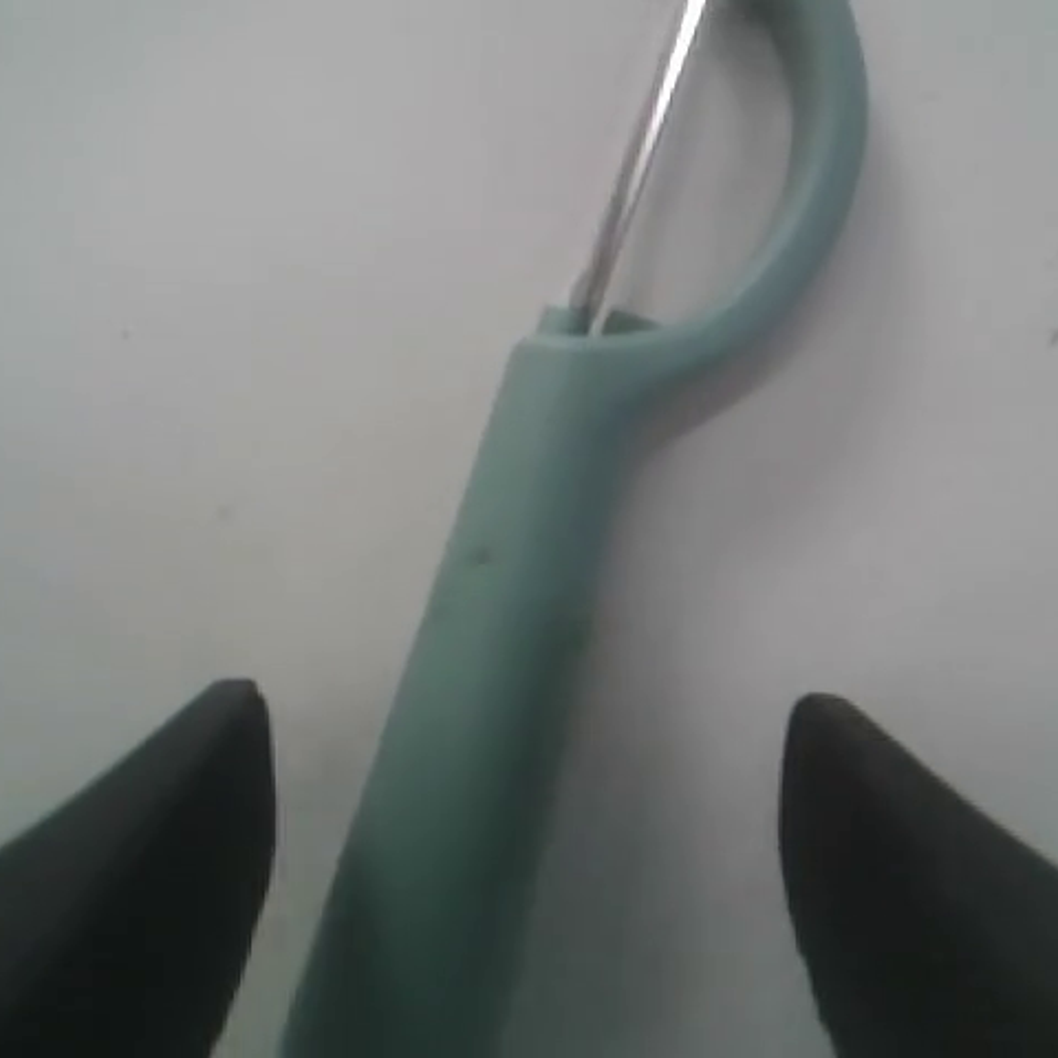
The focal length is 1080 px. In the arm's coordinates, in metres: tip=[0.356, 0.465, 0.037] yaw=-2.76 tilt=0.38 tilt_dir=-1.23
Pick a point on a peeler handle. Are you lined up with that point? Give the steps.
Peeler handle: pixel (417, 931)
Spot straight below the gripper: (527, 769)
Error right in the picture ~ -0.011 m
Error up in the picture ~ -0.016 m
Picture right, in the arm's axes = (cos(yaw), sin(yaw)) = (cos(-2.76), sin(-2.76)) = (-0.928, -0.372)
Picture up, in the arm's axes = (-sin(yaw), cos(yaw)) = (0.372, -0.928)
Move = error right * picture right + error up * picture up = -0.011 * (-0.928, -0.372) + (-0.016) * (0.372, -0.928) = (0.004, 0.019) m
Goal = tip + move = (0.356, 0.465) + (0.004, 0.019) = (0.360, 0.484) m
Length of the move = sqrt(0.004**2 + 0.019**2) = 0.019 m
Lined up (within 0.02 m)? 0.019 < 0.02, so yes
